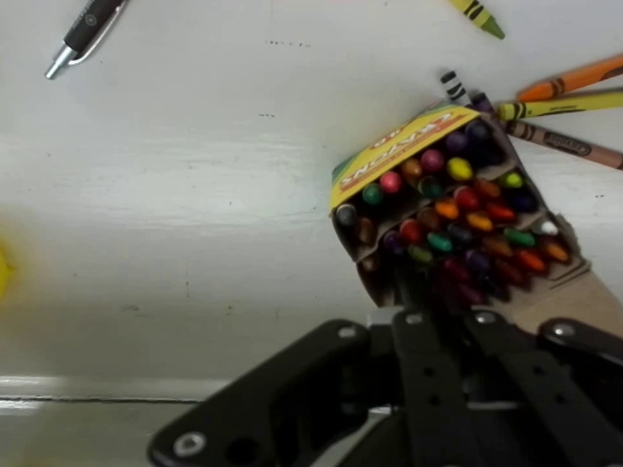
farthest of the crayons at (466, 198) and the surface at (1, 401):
the surface at (1, 401)
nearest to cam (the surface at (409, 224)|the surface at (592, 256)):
the surface at (409, 224)
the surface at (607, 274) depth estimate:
291 millimetres
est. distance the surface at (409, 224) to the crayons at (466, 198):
23 millimetres
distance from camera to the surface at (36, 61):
268 millimetres
